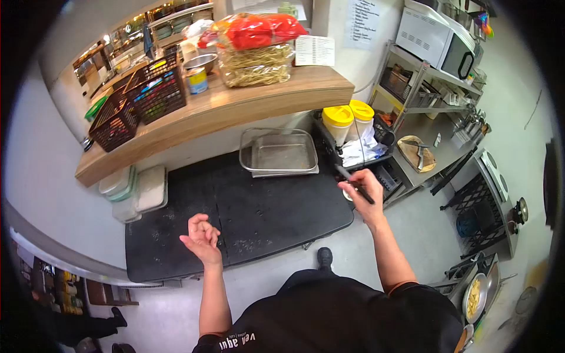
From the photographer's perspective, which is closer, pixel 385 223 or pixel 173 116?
pixel 385 223

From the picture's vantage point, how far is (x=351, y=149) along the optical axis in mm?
1007

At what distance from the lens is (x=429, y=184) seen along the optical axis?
1.633 m

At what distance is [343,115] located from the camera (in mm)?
850

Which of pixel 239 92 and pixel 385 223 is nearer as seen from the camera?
pixel 385 223

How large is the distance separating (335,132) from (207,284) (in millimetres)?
870

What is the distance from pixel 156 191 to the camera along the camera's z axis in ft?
2.516

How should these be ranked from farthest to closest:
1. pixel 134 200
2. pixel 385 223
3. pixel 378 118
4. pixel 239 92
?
1. pixel 378 118
2. pixel 134 200
3. pixel 239 92
4. pixel 385 223

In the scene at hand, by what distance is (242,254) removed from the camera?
2.357 ft

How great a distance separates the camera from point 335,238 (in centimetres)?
138.3

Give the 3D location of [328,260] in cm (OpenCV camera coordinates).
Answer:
(37.4, 61.2, 134.1)

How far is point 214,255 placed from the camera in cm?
34.6

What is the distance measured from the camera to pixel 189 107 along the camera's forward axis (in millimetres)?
490

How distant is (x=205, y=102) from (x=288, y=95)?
0.278 m

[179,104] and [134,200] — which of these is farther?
[134,200]

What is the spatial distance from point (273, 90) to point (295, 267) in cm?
128.6

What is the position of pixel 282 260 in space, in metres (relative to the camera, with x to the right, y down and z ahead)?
(0.006, 0.615, 1.384)

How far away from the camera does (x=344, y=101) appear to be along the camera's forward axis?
25.18 inches

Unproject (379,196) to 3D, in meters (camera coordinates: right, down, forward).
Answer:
(0.201, 0.025, 0.334)

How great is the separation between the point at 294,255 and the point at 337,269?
380 millimetres

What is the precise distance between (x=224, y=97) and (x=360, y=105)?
2.557ft

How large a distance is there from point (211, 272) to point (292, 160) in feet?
2.414

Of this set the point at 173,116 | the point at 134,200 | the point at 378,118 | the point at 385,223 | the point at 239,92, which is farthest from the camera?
the point at 378,118
